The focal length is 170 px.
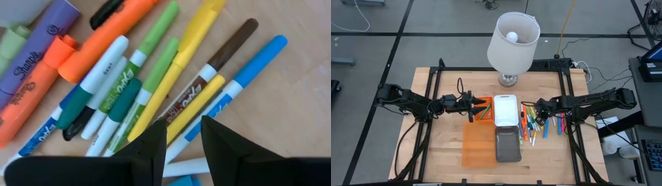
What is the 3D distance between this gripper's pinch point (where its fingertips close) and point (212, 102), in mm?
41

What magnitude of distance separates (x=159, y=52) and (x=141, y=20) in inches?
1.27

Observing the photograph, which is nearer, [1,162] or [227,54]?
[227,54]

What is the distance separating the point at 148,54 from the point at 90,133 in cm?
8.4

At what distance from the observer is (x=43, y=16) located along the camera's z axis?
0.146 meters

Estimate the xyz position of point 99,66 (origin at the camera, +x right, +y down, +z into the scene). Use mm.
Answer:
(-52, -22, 131)

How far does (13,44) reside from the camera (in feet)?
0.452

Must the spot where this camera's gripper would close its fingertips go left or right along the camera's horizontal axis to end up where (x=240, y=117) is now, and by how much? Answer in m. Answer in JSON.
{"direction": "right", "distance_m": 0.052}

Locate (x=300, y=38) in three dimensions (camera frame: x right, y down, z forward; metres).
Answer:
(0.108, -0.044, 0.133)

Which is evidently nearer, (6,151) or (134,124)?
(134,124)

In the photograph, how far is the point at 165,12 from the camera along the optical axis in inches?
5.35

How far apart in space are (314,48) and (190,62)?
3.89 inches

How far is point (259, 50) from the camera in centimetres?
13.7

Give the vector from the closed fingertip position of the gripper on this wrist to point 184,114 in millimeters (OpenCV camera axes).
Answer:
(4, -2, 28)

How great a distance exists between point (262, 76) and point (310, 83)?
0.124 ft

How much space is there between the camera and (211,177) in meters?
0.145

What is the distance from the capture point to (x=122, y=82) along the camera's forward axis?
0.453ft

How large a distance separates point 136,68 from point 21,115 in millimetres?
107

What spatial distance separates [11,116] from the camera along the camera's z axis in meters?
0.140

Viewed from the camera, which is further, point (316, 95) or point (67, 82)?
point (67, 82)

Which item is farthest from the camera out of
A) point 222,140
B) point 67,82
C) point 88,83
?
point 67,82

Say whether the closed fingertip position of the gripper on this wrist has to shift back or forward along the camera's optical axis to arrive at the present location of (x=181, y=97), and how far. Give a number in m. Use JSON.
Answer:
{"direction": "forward", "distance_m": 0.030}

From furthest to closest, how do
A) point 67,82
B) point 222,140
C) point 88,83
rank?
point 67,82 > point 88,83 > point 222,140

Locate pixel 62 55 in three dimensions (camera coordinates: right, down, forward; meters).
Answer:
(-0.084, -0.031, 0.134)

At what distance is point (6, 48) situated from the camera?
13.8cm

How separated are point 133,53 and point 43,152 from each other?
131 millimetres

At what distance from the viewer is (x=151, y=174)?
5.7 cm
